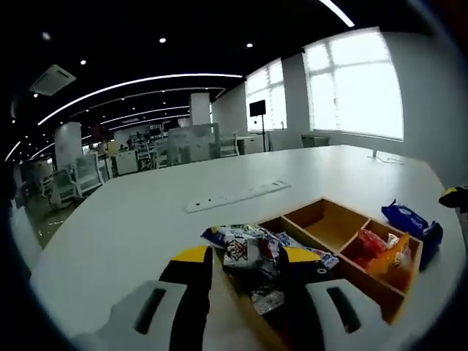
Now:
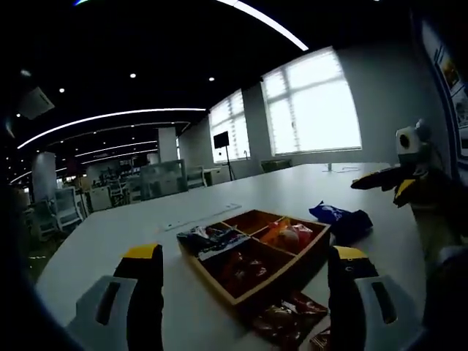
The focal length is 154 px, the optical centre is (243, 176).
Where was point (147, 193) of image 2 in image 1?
[175, 158]
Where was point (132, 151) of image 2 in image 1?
[163, 116]
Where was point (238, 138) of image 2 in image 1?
[275, 108]
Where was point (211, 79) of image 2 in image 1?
[249, 45]
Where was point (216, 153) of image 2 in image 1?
[251, 121]
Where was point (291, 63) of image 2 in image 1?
[335, 37]
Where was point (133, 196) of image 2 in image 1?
[160, 160]
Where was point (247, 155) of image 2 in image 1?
[284, 126]
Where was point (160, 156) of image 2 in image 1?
[192, 121]
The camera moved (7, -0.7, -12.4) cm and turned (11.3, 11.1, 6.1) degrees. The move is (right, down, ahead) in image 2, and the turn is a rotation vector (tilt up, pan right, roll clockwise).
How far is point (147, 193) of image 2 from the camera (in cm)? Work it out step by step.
Same point in image 1: (175, 158)
Lens distortion: too large to triangulate
Depth ≈ 112.7 cm
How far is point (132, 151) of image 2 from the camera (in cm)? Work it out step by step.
Same point in image 1: (163, 116)
Lens distortion: too large to triangulate
Depth ≈ 490.6 cm
